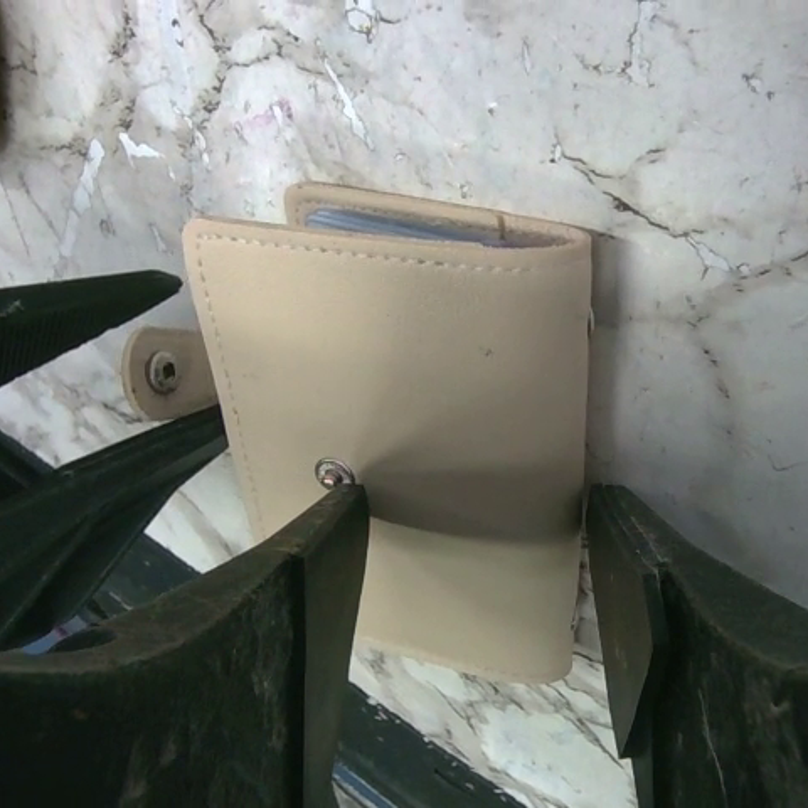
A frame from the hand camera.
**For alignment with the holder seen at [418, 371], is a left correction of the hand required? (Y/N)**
Y

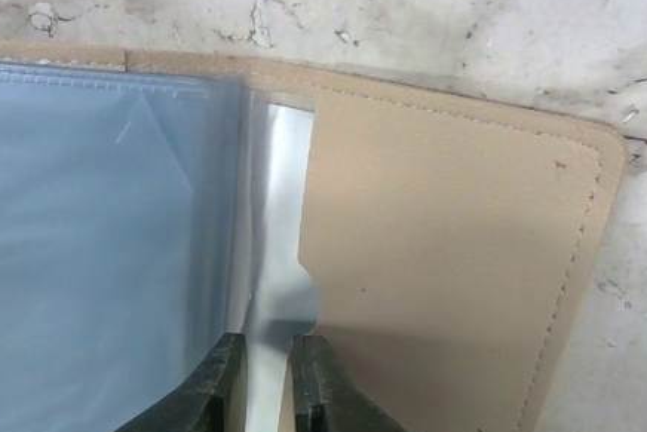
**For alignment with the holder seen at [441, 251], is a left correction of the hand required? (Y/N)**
N

